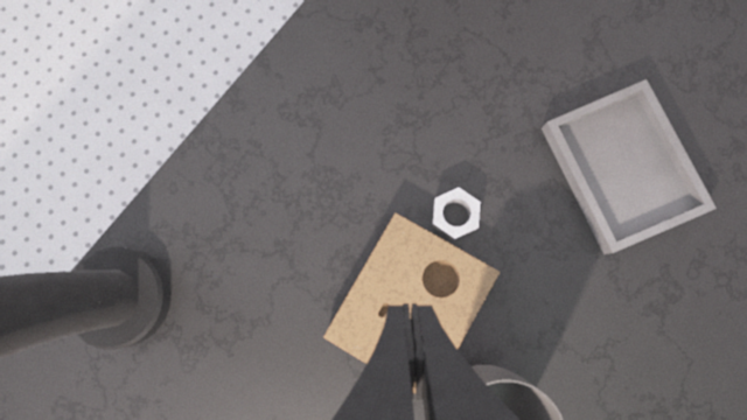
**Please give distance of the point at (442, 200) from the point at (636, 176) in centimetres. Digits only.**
17.3

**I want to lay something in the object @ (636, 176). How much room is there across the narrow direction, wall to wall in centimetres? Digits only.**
8.1

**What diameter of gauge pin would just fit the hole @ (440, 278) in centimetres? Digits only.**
3.2

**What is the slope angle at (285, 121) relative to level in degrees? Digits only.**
0

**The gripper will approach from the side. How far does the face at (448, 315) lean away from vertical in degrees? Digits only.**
90

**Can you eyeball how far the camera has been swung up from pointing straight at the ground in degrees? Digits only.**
9

